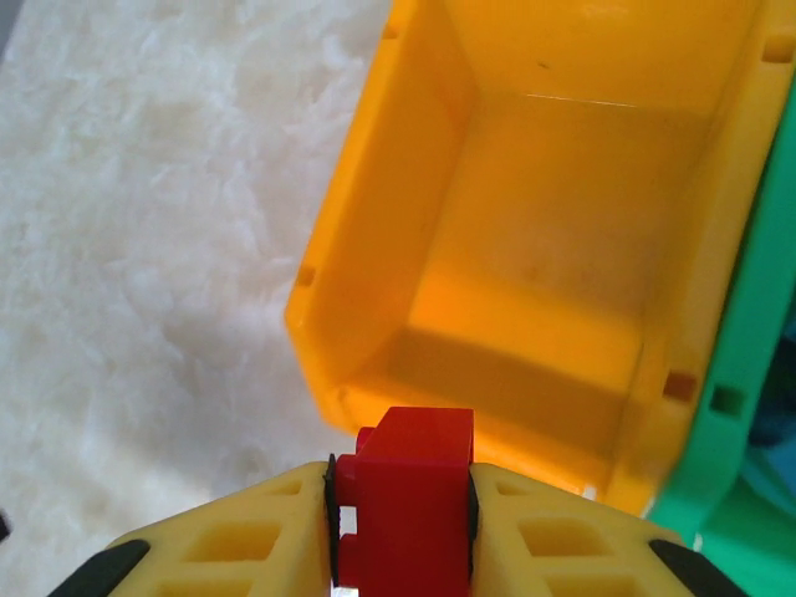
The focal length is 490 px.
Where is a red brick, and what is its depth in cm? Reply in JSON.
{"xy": [404, 491], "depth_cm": 8.0}
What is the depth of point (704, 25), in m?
0.15
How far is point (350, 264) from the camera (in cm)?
17.3
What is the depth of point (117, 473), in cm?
28.6
